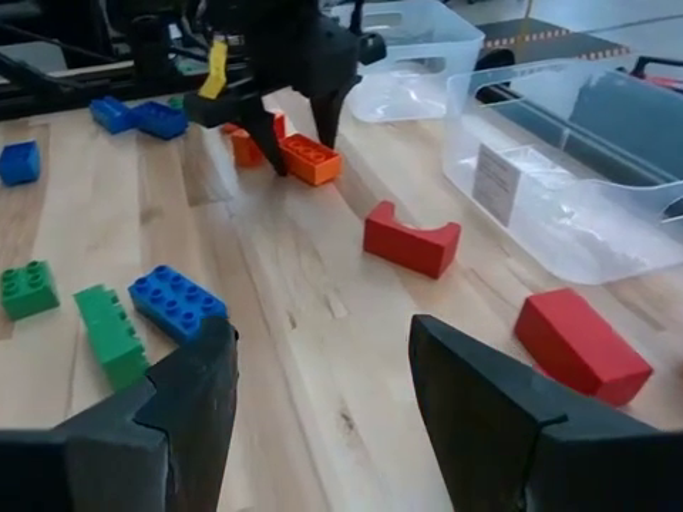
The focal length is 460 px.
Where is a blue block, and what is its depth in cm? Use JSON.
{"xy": [171, 299], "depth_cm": 28.9}
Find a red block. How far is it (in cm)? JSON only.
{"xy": [585, 356], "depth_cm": 23.0}
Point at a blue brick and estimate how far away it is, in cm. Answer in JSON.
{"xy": [161, 120], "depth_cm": 51.3}
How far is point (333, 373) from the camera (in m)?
0.266
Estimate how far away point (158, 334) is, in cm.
29.7
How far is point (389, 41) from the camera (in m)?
0.644
